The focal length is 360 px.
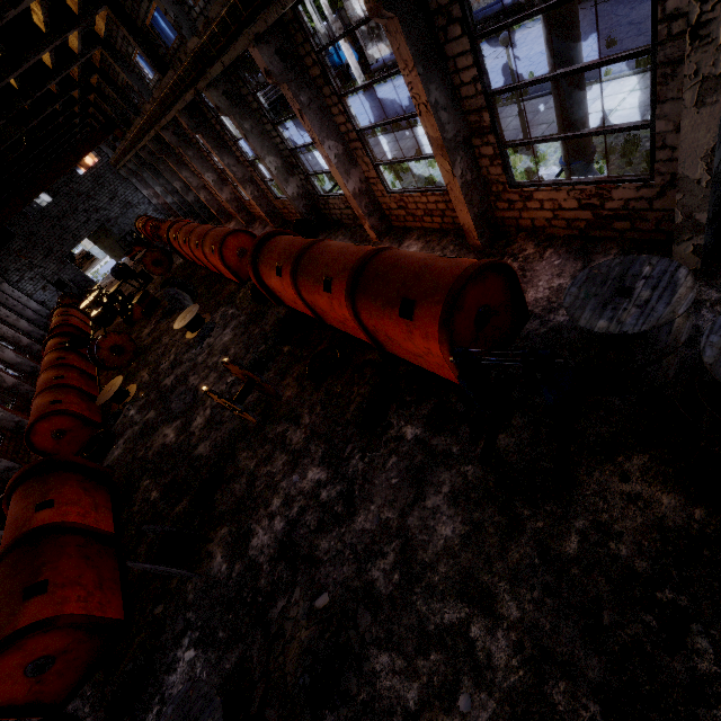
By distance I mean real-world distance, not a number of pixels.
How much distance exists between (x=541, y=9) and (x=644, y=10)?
1451 centimetres

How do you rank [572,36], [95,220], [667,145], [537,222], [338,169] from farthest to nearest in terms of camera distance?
[95,220] → [338,169] → [537,222] → [572,36] → [667,145]

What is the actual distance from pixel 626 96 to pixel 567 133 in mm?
7614

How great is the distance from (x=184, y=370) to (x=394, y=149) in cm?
1542

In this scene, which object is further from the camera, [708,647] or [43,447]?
[43,447]

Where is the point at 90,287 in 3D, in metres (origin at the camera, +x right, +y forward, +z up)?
(-30.83, 41.19, 8.30)

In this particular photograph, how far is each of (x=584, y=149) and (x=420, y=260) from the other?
4.51 meters

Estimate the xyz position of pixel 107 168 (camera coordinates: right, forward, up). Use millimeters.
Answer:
(-27229, 38812, 20680)

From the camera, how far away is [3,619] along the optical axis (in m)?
7.37

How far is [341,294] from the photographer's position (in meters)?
8.83

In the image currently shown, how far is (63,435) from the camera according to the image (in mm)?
15125

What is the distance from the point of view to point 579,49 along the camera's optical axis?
6676mm

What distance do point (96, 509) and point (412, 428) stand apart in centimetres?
1024

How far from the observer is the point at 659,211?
22.1ft

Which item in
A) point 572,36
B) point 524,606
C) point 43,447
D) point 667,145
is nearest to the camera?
point 524,606

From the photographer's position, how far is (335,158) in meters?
11.1

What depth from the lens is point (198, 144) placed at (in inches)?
779

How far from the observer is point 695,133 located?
16.0 feet

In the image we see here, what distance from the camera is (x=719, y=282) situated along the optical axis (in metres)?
6.08

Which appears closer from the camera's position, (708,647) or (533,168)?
(708,647)

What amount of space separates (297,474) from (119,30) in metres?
20.2

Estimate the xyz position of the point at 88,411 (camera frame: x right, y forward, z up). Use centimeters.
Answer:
(-1218, 1614, -229)

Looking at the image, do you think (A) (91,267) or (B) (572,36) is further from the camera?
(A) (91,267)
